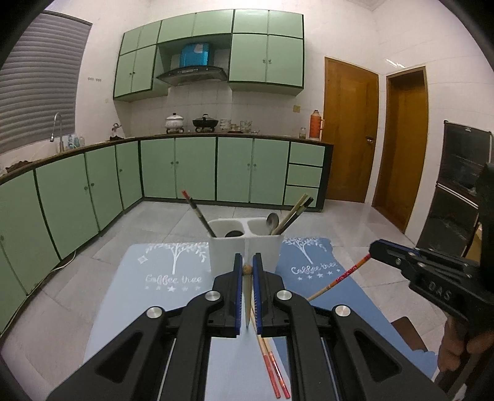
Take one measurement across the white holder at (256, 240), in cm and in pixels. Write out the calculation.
Real size ≈ 14.0 cm
Opposite edges: (209, 248), (281, 245)
Size in pixels = √((281 − 209)² + (248 − 245)²) = 72 px
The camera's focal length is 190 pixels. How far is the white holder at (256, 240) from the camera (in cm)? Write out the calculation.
Depth = focal length × real size / size in pixels = 190 × 14.0 / 72 = 36.9 cm
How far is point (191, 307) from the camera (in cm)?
6.4
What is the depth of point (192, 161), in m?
1.908
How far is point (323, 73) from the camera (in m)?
1.860
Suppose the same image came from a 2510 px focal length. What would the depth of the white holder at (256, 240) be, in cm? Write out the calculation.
Depth = focal length × real size / size in pixels = 2510 × 14.0 / 72 = 488.1 cm
